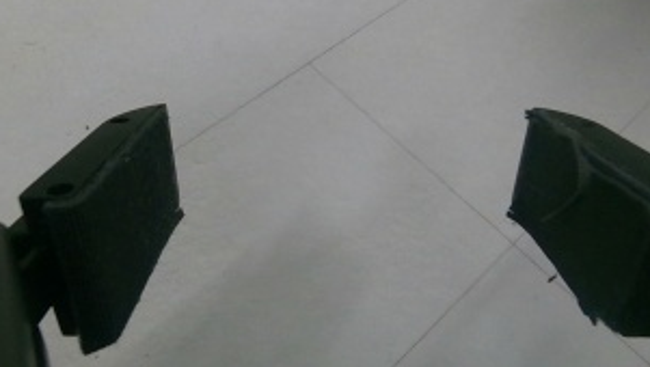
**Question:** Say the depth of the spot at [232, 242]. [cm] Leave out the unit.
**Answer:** 13.6

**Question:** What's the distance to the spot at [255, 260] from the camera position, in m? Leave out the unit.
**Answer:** 0.134

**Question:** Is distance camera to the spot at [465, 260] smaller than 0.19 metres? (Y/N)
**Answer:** Y.

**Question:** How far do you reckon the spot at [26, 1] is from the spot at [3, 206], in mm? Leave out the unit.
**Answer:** 92

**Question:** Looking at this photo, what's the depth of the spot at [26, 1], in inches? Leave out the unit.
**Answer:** 7.1

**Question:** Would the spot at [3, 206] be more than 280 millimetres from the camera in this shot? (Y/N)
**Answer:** N.

